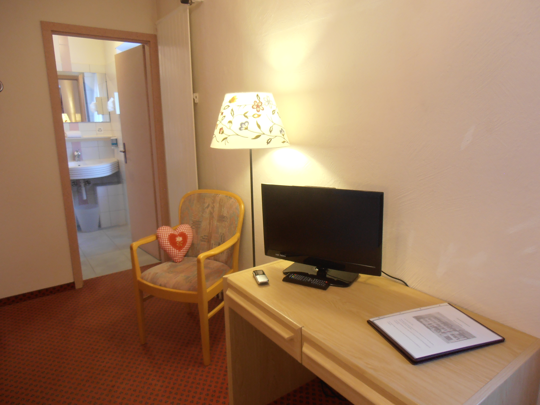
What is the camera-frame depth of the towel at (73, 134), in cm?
465.0
